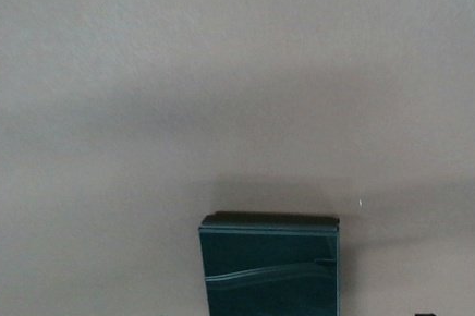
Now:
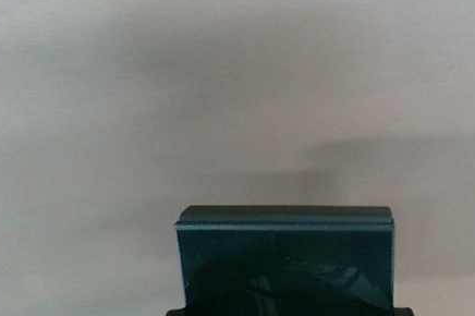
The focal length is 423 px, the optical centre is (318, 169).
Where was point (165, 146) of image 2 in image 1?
out of view
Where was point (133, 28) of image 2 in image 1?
out of view
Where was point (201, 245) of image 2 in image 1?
moved
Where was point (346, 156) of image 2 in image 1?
out of view
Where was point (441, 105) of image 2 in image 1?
out of view
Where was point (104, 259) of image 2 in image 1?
out of view
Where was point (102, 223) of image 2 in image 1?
out of view
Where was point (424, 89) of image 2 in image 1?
out of view
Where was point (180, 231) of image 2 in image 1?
moved
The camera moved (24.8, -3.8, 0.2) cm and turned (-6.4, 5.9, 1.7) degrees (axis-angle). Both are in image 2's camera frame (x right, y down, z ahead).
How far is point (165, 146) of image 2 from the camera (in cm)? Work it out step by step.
In image 1: out of view, so can't triangulate
Estimated depth ≈ 19.9 cm
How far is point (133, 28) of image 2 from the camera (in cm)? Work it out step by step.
In image 1: out of view, so can't triangulate
Estimated depth ≈ 17.6 cm
